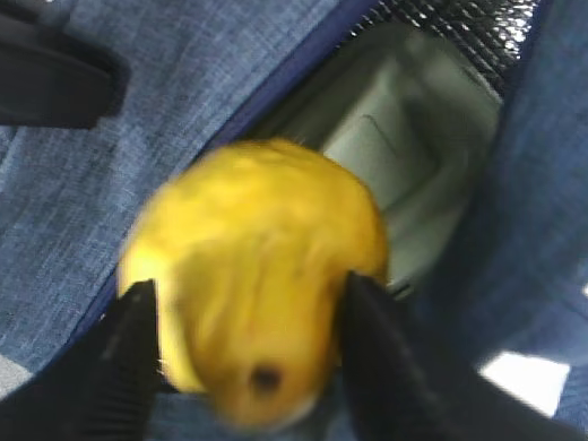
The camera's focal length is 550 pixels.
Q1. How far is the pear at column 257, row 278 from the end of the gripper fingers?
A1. 17 mm

